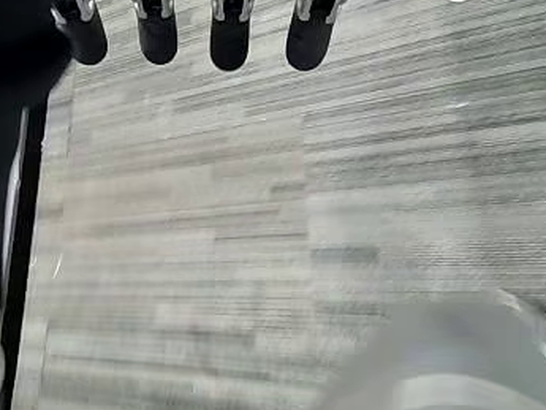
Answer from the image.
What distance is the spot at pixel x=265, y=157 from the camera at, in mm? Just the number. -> 754
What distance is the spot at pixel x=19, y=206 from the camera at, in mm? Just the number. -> 878
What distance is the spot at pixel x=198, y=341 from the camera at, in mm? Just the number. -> 730
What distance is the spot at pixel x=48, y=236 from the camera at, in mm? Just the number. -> 882
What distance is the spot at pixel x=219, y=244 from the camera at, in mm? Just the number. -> 751
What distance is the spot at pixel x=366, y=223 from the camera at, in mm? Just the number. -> 679
